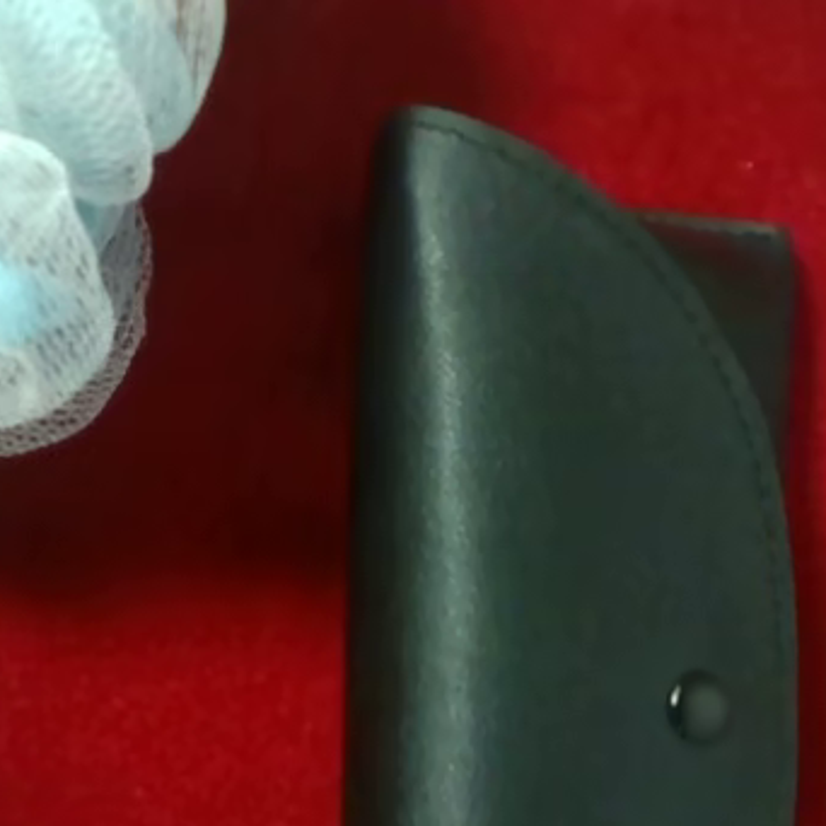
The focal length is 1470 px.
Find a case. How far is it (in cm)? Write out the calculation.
Location: (568, 701)
Opposite edges: (351, 633), (795, 633)
Size in the image = 795 − 351 = 444 px
Actual size ≈ 6.5 cm
Distance from the camera = focal length × actual size ÷ size in the image = 1470 × 6.5 ÷ 444 = 21.5 cm
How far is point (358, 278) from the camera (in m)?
0.25
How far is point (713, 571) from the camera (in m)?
0.21
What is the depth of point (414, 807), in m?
0.20
